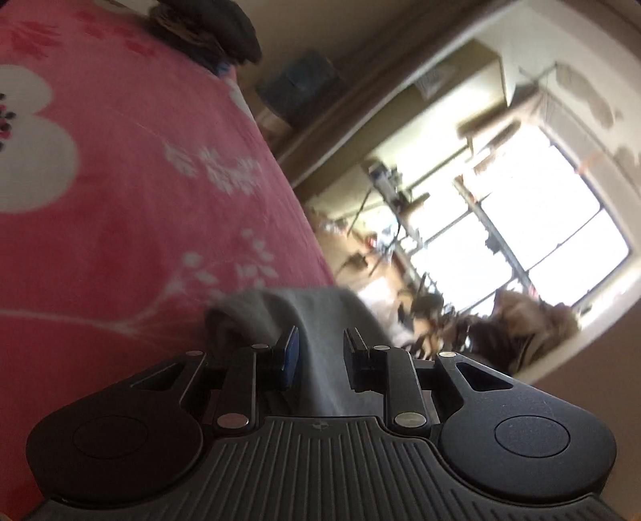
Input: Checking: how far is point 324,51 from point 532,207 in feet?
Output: Around 6.9 ft
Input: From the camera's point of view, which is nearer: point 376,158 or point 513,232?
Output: Point 376,158
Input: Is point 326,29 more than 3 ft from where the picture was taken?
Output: Yes
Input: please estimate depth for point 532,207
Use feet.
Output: Around 7.0 ft
